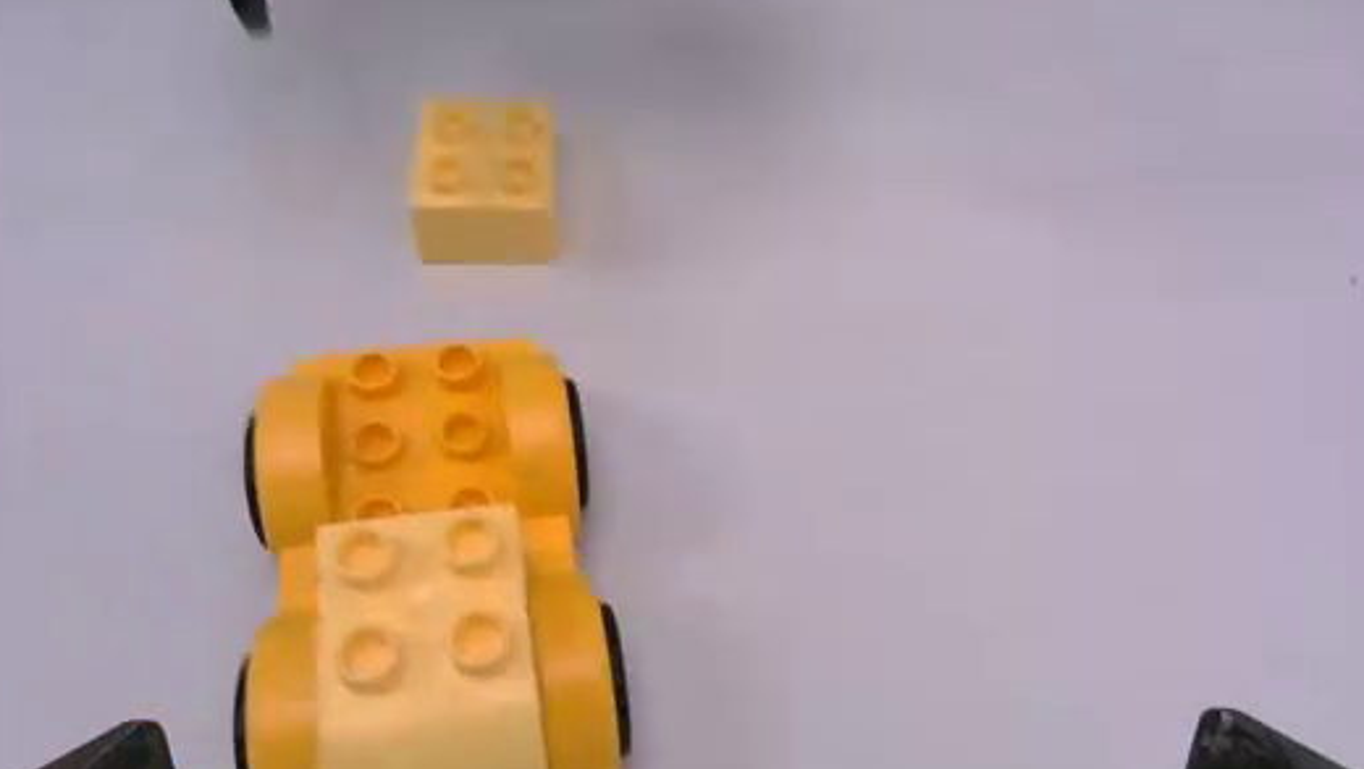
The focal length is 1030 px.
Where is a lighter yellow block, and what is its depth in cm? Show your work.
Pixel: (483, 161)
Endpoints: (483, 103), (483, 261)
Apparent size = 261 − 103 = 158 px
Physical size ≈ 3.8 cm
Distance = focal length × physical size ÷ apparent size = 1030 × 3.8 ÷ 158 = 24.8 cm
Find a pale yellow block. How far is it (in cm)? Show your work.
Pixel: (431, 746)
Endpoints: (320, 702), (534, 673)
Apparent size = √((534 − 320)² + (702 − 673)²) = 216 px
Physical size ≈ 3.0 cm
Distance = focal length × physical size ÷ apparent size = 1030 × 3.0 ÷ 216 = 14.3 cm
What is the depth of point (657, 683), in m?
0.195
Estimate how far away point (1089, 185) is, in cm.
28.4
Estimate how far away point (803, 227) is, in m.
0.265
